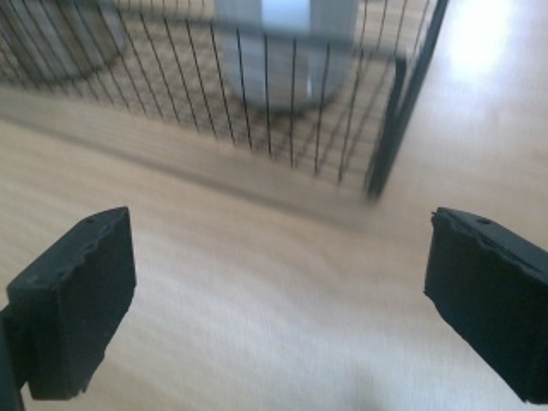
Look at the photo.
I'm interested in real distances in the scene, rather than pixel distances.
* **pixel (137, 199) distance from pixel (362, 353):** 13.5 cm
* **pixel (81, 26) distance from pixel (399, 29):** 24.0 cm
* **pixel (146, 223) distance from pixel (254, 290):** 6.8 cm
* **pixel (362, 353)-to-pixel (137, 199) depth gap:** 5.1 cm
